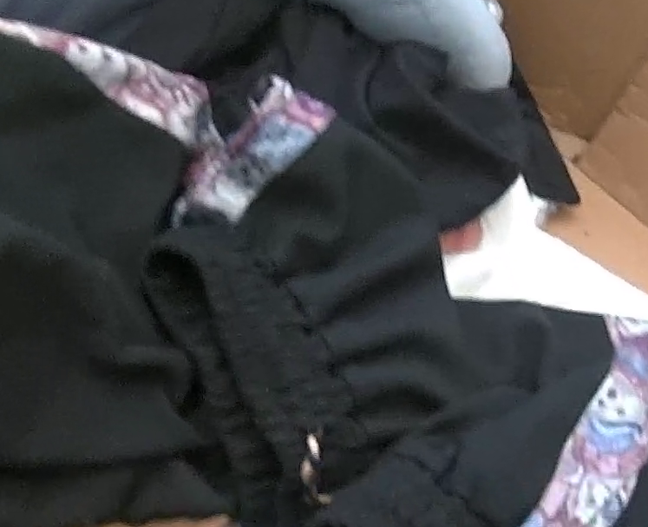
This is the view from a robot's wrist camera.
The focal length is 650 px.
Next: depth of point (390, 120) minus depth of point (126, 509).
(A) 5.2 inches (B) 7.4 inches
A
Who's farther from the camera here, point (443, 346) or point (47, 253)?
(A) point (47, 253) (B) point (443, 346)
B
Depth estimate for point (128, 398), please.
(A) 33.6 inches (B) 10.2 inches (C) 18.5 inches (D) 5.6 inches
B
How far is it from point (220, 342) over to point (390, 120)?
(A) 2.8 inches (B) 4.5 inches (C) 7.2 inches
C
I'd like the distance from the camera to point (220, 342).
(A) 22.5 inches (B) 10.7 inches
B
